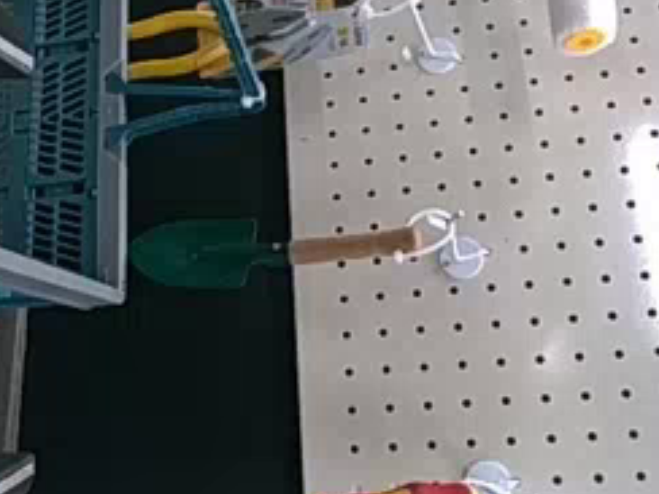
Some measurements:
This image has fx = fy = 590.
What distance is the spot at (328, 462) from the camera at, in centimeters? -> 44.4 cm.
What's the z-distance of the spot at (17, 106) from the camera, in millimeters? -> 455 mm.
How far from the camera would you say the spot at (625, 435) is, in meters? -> 0.432 m.
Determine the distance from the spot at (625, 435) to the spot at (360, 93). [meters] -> 0.344 m.
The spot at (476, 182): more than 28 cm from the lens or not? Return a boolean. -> True
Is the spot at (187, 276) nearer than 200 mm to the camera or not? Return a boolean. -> False
